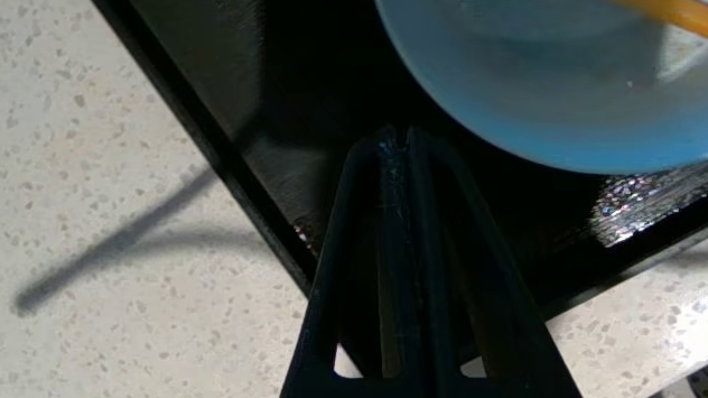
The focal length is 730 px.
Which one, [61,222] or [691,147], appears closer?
[691,147]

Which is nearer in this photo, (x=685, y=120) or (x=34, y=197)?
(x=685, y=120)

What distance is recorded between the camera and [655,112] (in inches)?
7.62

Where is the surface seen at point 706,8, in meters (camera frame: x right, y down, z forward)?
(0.092, -0.050, 0.192)

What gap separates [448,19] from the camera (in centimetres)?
20.8

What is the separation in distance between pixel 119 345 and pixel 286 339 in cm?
6.3

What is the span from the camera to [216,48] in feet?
0.731

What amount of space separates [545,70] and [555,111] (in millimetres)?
16

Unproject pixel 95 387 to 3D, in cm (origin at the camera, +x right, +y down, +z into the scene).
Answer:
(-9.7, 7.0, 27.0)

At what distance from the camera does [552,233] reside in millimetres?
226

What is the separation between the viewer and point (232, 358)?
0.257 meters

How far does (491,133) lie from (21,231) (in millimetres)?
170

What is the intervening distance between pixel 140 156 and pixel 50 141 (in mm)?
32

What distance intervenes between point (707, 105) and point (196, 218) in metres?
0.155

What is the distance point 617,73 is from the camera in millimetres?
208

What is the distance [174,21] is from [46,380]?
14.6 cm

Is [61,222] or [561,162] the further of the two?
[61,222]

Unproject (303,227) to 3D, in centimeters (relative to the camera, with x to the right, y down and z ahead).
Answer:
(-1.7, 0.9, 23.7)

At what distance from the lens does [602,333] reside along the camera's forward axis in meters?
0.234

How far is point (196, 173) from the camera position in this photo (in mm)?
237

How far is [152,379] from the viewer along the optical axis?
0.870 feet
